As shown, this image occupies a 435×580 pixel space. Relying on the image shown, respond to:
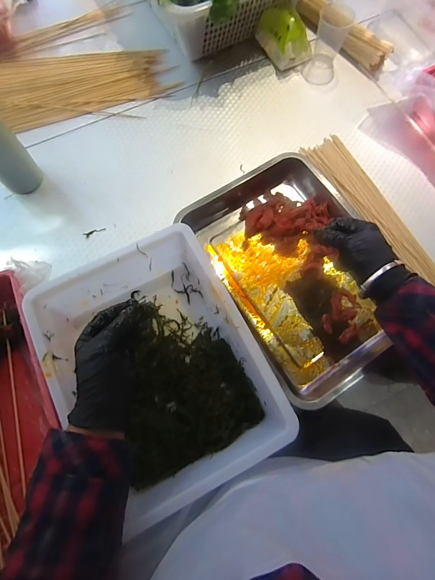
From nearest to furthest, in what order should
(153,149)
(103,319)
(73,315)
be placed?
(103,319) → (73,315) → (153,149)

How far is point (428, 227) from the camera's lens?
0.543 metres

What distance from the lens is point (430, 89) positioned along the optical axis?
522mm

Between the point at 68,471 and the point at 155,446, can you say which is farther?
the point at 155,446

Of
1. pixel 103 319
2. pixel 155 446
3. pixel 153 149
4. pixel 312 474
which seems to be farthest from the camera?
pixel 153 149

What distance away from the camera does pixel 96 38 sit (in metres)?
0.647

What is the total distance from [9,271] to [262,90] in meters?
0.567

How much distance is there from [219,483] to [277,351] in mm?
192

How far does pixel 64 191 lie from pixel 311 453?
570 millimetres

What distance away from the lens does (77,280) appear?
419mm

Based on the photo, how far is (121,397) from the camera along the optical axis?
0.345 metres

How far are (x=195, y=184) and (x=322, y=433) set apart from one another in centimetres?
44.7

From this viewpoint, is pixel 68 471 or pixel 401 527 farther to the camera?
pixel 68 471

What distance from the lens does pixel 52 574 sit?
25.9 cm

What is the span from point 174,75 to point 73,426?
0.651 m

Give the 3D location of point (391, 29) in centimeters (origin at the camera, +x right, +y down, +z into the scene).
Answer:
(37.4, -56.2, 67.2)

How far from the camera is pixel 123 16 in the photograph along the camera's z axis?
26.35 inches

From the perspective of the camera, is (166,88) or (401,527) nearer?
(401,527)

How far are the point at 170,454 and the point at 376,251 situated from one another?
374mm

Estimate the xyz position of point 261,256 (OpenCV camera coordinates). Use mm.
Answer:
(73, -55, 519)

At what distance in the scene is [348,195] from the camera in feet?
1.780

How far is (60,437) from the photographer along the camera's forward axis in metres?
0.303

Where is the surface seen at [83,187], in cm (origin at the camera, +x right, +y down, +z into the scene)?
(-24.0, -18.5, 55.9)
